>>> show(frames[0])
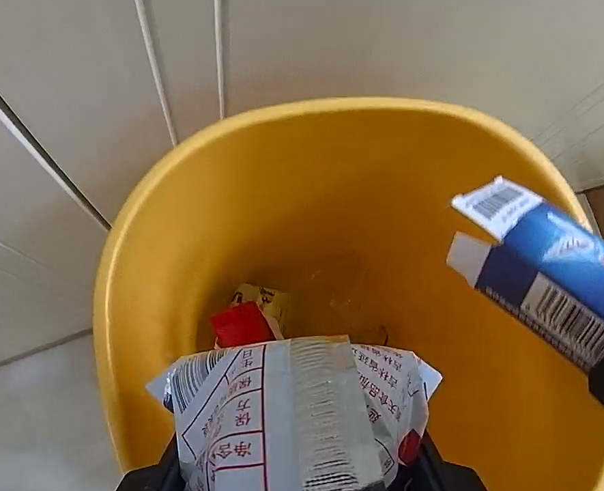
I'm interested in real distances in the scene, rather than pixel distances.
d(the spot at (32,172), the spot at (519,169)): 225 millimetres
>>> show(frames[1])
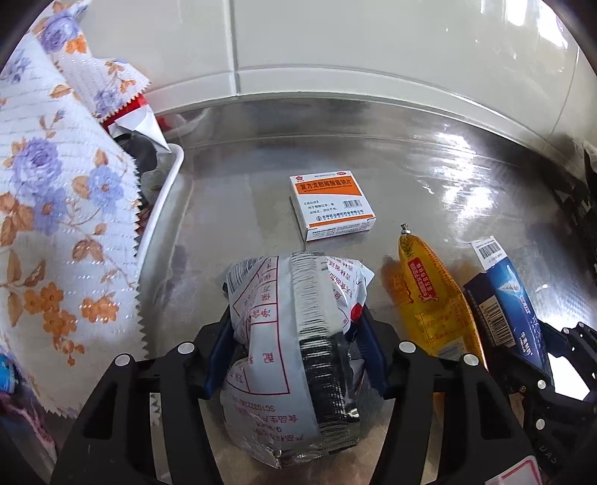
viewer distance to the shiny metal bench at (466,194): 193 millimetres
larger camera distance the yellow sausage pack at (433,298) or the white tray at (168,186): the white tray
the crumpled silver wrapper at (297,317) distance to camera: 77 millimetres
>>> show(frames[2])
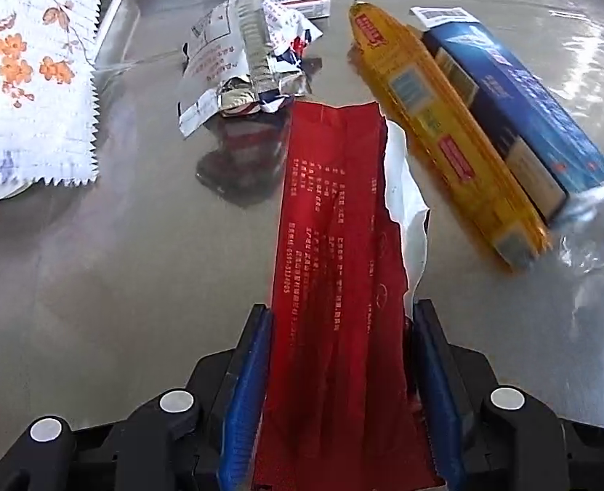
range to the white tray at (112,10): 269 millimetres
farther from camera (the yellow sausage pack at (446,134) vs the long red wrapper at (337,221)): the yellow sausage pack
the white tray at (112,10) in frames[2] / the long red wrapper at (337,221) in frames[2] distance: 258 millimetres
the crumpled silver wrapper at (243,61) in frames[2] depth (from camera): 176 millimetres
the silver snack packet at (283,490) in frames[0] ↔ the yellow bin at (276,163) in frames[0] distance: 141 millimetres
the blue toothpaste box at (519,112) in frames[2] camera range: 189 millimetres
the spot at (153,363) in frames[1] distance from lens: 68 millimetres
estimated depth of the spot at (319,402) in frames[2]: 106 millimetres
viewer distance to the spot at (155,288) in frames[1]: 133 millimetres
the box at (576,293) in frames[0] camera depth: 108 millimetres
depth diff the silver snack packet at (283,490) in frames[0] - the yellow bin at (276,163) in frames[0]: -116 millimetres
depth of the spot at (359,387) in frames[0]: 84 millimetres
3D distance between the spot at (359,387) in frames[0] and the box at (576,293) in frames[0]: 78 millimetres
